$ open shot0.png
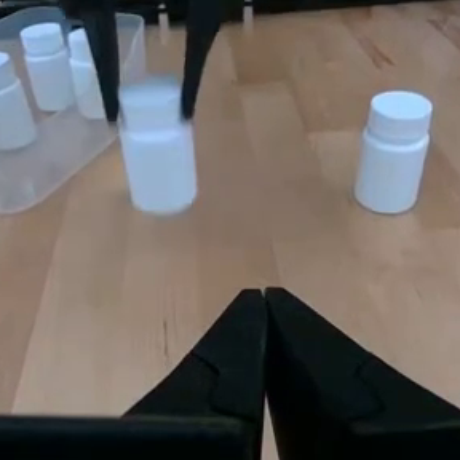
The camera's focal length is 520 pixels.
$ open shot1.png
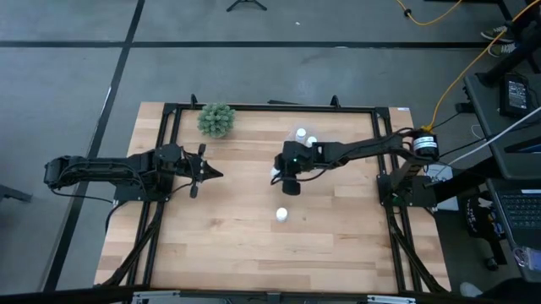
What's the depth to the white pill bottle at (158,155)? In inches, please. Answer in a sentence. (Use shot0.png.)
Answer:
Relative to the camera, the white pill bottle at (158,155) sits at a depth of 11.2 inches.
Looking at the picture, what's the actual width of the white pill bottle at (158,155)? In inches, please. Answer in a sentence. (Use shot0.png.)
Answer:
The width of the white pill bottle at (158,155) is 1.6 inches.
